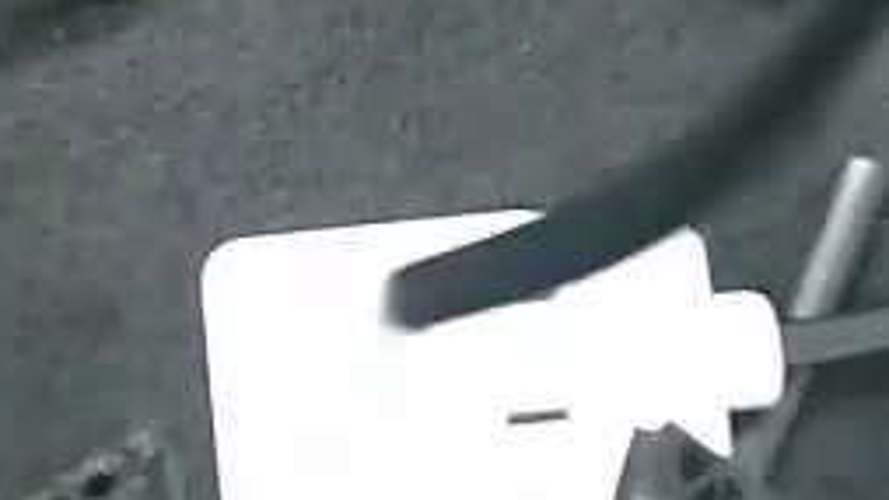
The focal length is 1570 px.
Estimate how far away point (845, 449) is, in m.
0.16
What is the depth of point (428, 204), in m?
0.16
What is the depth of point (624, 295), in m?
0.14
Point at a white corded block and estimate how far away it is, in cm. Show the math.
Pixel: (362, 428)
Endpoints: (210, 396), (778, 339)
Size in the image = √((778 - 210)² + (396 - 339)²) = 571 px
Real size ≈ 5.1 cm
Depth = focal length · real size / size in the image = 1570 · 5.1 / 571 = 14.0 cm
